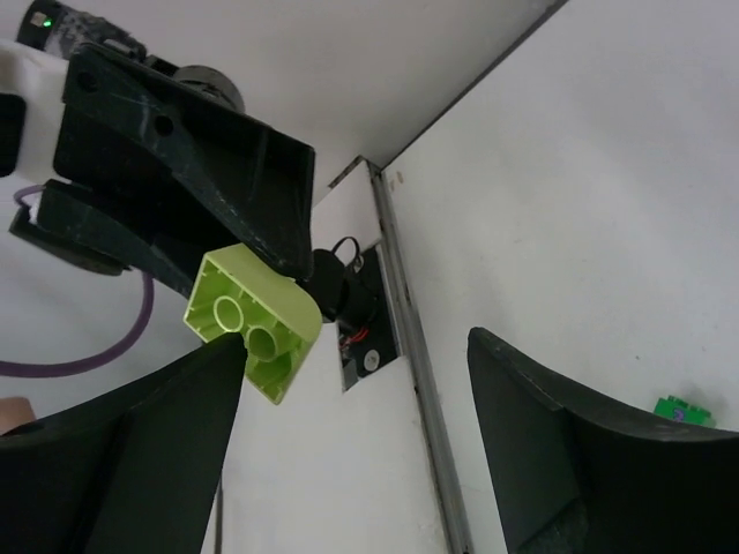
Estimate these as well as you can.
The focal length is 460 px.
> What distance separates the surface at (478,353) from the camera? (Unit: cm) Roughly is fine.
13 centimetres
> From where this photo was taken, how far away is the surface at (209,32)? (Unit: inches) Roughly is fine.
25 inches
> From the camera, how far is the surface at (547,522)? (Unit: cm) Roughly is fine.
8 centimetres
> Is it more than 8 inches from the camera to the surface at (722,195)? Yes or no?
Yes
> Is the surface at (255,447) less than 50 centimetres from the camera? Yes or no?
No
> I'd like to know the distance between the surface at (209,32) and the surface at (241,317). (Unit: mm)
631 millimetres
